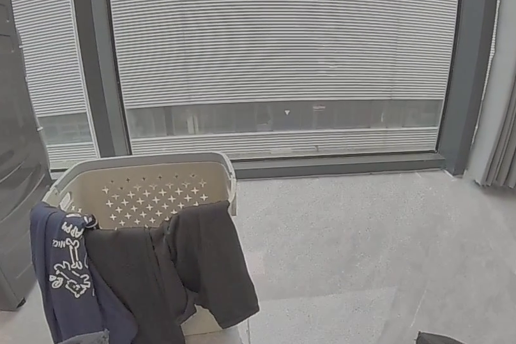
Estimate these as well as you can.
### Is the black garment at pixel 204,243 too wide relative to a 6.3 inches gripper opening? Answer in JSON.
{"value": false}

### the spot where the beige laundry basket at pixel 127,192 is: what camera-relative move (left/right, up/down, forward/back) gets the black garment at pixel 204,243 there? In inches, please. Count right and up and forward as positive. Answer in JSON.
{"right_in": -9.0, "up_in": 2.7, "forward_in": 9.6}

